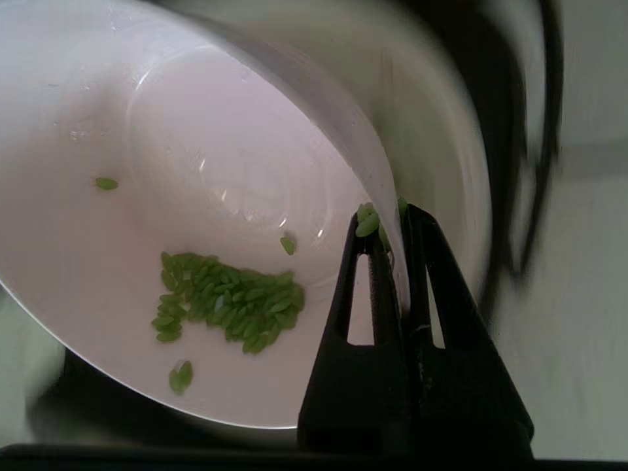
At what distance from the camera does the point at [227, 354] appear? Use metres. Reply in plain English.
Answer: Along the camera's viewing axis, the point at [227, 354] is 0.178 metres out.
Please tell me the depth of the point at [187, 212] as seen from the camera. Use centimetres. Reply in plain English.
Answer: The point at [187, 212] is at a depth of 18.1 centimetres.
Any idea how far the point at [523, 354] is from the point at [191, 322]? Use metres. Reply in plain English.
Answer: The point at [523, 354] and the point at [191, 322] are 0.310 metres apart.
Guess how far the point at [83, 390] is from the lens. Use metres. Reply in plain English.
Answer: The point at [83, 390] appears at a camera distance of 0.453 metres.
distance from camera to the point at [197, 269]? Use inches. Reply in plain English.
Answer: The point at [197, 269] appears at a camera distance of 7.3 inches.
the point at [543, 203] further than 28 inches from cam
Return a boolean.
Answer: False
